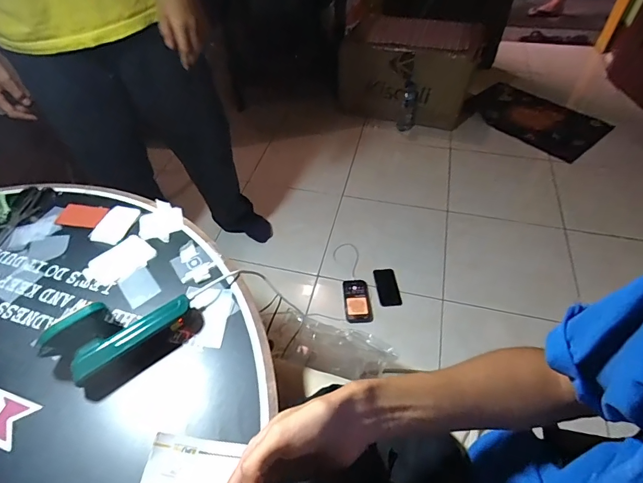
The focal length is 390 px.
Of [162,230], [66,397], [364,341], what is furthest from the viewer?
[364,341]

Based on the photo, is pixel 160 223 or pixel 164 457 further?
pixel 160 223

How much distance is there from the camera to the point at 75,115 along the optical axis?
894 mm

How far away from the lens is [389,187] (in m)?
1.65

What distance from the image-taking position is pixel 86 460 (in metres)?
0.45

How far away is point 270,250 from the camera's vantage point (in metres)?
1.39

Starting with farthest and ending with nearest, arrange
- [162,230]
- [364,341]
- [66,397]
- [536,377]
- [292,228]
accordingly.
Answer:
1. [292,228]
2. [364,341]
3. [162,230]
4. [66,397]
5. [536,377]

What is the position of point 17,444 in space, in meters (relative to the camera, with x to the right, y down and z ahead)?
(-0.365, 0.243, 0.456)

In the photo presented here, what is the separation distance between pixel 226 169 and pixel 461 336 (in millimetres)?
869

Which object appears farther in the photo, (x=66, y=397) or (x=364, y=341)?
(x=364, y=341)

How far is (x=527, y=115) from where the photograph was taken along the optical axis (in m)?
1.91

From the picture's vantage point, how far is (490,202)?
4.901ft

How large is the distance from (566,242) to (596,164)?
0.51m

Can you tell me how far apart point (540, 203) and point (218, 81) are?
149.1 centimetres

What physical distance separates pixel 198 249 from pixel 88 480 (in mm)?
341

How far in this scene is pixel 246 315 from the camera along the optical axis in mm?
568

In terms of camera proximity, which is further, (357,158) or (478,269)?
(357,158)

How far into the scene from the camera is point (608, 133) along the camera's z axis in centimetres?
176.5

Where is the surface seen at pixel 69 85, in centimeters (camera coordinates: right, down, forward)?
(-55.3, -34.0, 83.8)

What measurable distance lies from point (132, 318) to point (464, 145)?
1.54m

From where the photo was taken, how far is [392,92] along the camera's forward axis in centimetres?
178.5

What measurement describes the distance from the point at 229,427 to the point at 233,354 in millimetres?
93

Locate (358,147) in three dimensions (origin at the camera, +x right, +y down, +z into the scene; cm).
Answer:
(15.6, -39.7, 167.1)
